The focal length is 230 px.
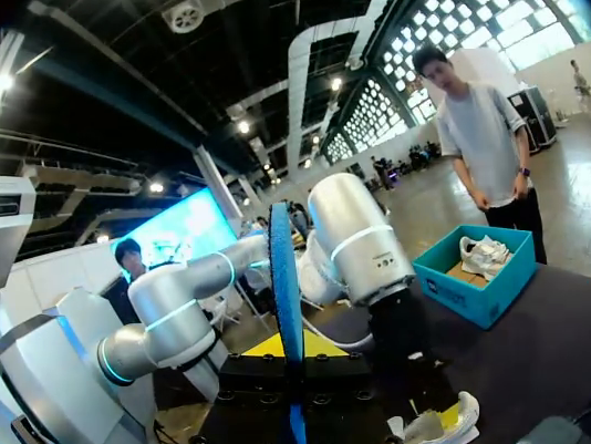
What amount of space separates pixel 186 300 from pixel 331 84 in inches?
303.23

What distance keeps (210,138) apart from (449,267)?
6.871 metres

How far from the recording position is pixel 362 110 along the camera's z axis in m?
7.485

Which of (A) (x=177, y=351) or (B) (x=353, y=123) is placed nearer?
(A) (x=177, y=351)

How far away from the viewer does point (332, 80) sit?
6.337 meters

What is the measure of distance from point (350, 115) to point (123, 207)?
8056mm

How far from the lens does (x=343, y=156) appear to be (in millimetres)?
7864

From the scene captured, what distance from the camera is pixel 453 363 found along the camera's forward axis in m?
0.402

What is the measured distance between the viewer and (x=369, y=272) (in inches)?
10.23

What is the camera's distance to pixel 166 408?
6.354 feet

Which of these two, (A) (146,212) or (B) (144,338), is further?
(A) (146,212)

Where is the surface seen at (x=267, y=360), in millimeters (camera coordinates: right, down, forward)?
(-11, 54, 79)

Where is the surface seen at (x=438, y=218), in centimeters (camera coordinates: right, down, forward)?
(235.0, -10.8, 331.8)

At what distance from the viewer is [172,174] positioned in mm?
5975

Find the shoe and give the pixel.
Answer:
[438, 433]

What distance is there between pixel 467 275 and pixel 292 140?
752.7 centimetres

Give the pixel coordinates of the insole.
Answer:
(284, 271)

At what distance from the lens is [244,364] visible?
75mm

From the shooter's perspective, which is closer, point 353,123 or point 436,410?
point 436,410
